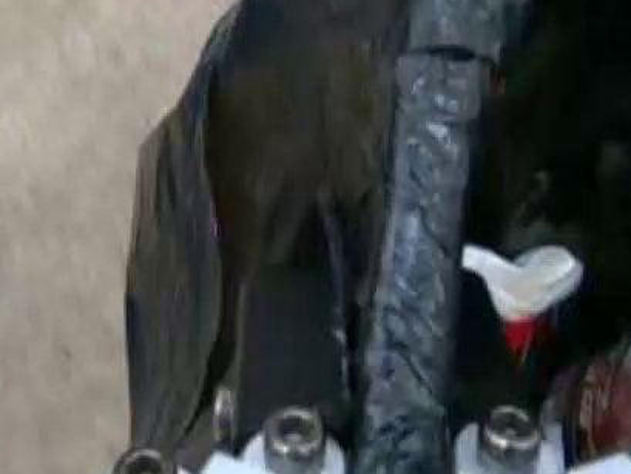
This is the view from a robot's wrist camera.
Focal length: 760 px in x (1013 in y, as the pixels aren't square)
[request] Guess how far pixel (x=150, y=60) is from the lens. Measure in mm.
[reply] About 512 millimetres.
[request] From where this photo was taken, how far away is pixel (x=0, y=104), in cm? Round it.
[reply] About 47 centimetres.
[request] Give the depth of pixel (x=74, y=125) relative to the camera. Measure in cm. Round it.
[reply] About 48 centimetres.
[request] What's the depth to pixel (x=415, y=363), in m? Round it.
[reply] About 0.10 metres.
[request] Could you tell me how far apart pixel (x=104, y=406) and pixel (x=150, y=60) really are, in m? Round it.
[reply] About 0.19 metres.
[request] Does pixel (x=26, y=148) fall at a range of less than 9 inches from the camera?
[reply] No.
